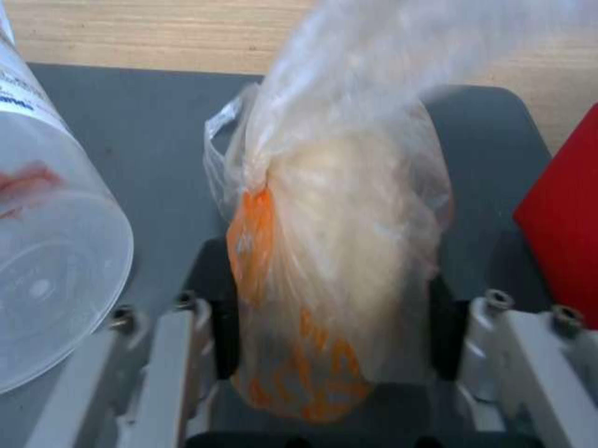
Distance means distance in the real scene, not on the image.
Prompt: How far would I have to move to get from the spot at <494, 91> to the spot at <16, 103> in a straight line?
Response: 237 mm

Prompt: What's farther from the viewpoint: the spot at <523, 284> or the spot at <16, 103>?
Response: The spot at <523, 284>

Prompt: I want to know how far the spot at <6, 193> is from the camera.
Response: 78 mm

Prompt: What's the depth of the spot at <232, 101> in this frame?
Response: 185 mm

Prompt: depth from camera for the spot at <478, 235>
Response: 138 mm

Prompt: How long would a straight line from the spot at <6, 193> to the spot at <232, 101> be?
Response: 123 mm

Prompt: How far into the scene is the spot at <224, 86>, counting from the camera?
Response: 194 mm

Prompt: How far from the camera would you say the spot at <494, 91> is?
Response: 193 mm

